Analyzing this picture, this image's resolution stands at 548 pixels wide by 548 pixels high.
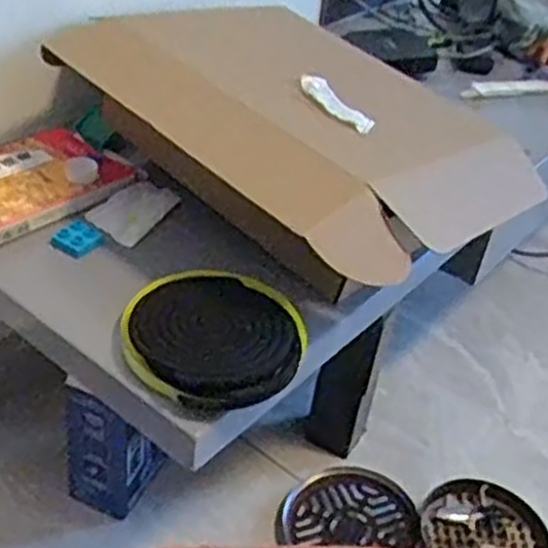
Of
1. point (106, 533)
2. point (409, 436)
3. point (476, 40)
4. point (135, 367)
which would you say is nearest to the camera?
point (135, 367)

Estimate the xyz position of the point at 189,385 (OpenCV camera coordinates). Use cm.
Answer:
(-5.9, 7.8, 56.5)

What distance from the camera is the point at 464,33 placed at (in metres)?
1.078

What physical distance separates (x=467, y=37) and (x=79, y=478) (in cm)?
74.2

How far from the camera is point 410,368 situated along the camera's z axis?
3.405ft

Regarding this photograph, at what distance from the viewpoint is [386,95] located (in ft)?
2.727

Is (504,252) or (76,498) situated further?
(504,252)

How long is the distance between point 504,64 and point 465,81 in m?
0.063

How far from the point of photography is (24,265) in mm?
659

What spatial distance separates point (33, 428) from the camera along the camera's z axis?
34.84 inches

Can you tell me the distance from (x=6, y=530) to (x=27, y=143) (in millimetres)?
398

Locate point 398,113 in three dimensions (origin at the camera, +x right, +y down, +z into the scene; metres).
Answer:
(0.131, -0.169, 0.841)

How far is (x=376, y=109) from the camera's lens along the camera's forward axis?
85.9cm

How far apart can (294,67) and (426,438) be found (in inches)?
18.09

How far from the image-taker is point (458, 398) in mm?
1010

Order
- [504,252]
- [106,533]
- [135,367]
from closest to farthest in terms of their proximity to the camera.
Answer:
[135,367], [106,533], [504,252]

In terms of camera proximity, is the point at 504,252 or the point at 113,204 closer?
the point at 113,204

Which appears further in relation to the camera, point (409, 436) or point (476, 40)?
point (476, 40)

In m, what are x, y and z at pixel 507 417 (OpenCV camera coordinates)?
(0.287, 0.177, 0.997)

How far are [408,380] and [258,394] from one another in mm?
503

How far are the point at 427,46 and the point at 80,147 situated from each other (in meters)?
0.514

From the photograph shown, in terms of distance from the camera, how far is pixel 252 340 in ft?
1.942

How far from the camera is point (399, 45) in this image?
3.529 feet
